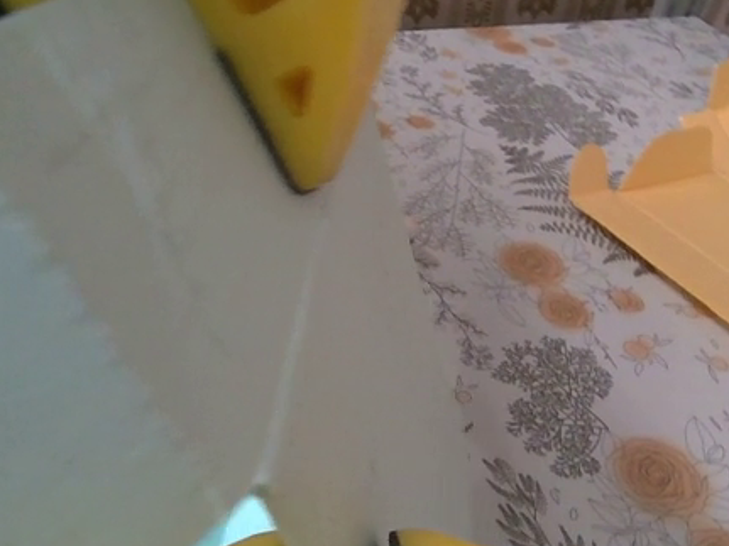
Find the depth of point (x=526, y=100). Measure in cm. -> Its depth is about 56.3 cm.
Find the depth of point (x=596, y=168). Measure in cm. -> Its depth is about 44.0 cm.
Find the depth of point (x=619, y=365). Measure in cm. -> Its depth is about 34.0 cm.
